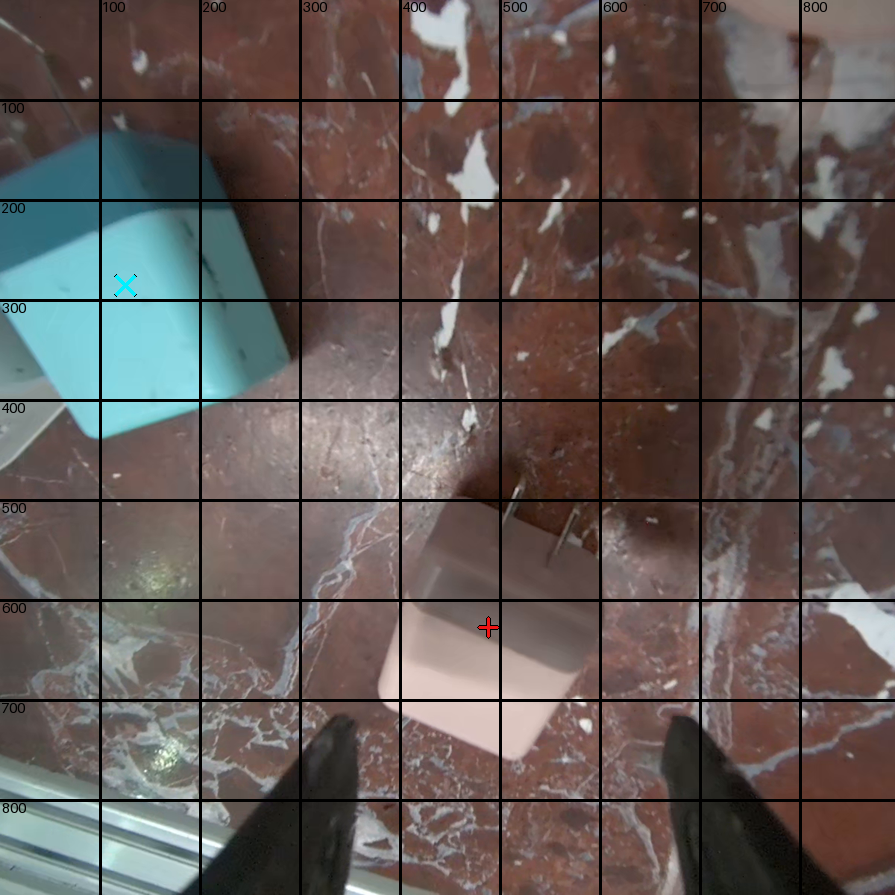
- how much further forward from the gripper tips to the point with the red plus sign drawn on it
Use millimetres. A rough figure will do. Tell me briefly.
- Roughly 17 millimeters.
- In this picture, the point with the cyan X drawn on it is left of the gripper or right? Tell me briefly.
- Left, judging by the image.
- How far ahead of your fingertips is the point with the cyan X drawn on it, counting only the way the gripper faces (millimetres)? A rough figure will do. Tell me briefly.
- Roughly 32 millimeters ahead of the tips.
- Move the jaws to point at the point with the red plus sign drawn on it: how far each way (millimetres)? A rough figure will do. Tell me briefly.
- 2 millimeters left and 9 millimeters up in the gripper's frame.
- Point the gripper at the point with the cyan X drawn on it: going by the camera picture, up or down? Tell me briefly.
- Up, in its own frame.
